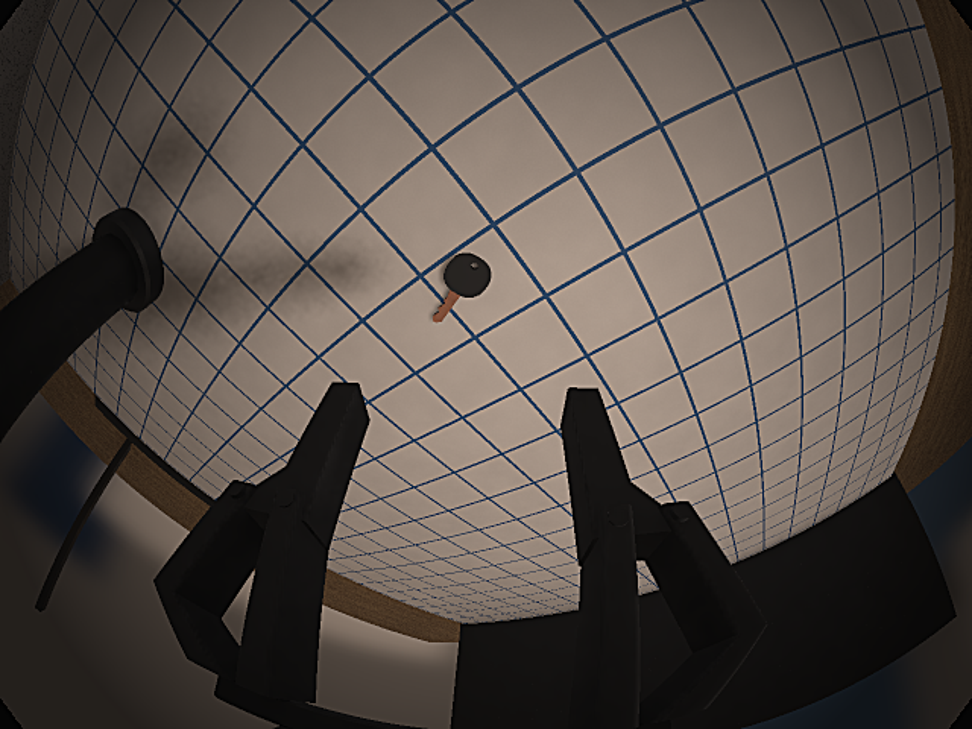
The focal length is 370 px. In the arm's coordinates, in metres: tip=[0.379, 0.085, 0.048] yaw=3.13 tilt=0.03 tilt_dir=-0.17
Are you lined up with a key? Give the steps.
Key: pixel (463, 281)
Where the gripper would land: (485, 263)
Offset right in the picture: about -0.013 m
Offset up in the picture: about -0.011 m
Picture right, in the arm's axes = (cos(yaw), sin(yaw)) = (cos(3.13), sin(3.13)) = (-1.000, 0.012)
Picture up, in the arm's axes = (-sin(yaw), cos(yaw)) = (-0.012, -1.000)
Move = offset right * picture right + offset up * picture up = -0.013 * (-1.000, 0.012) + (-0.011) * (-0.012, -1.000) = (0.013, 0.011) m
Goal = tip + move = (0.379, 0.085) + (0.013, 0.011) = (0.392, 0.096) m
Distance to move = sqrt(0.013^2 + 0.011^2) = 0.017 m
Lined up (within 0.02 m)? 0.017 < 0.02, so yes
